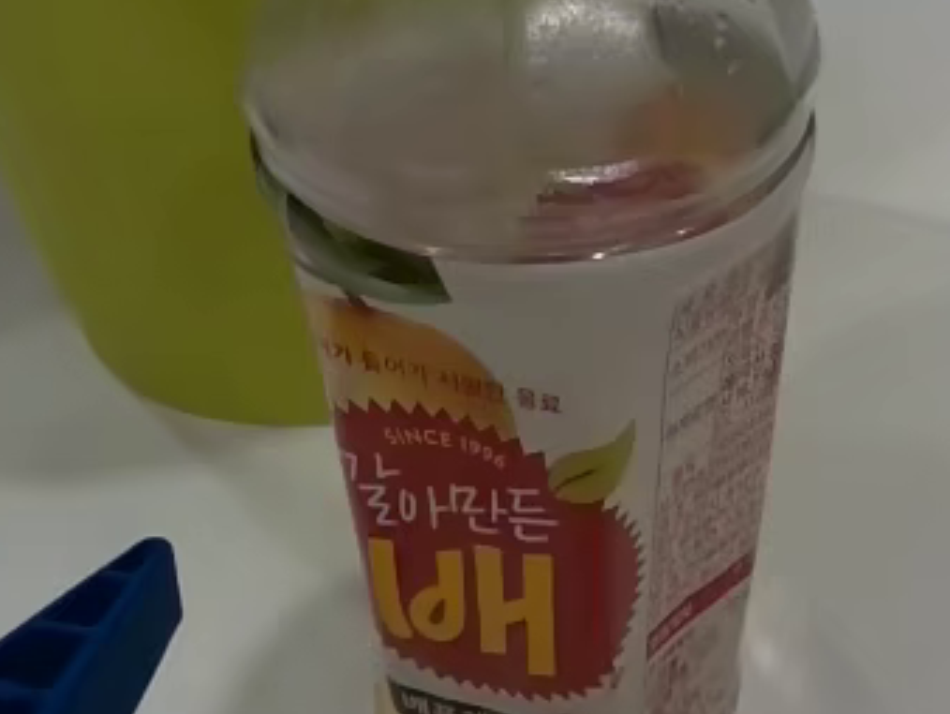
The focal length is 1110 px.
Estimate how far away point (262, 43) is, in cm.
12.1
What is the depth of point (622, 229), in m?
0.111
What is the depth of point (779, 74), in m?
0.117
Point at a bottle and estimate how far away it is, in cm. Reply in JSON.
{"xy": [529, 105], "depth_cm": 10.6}
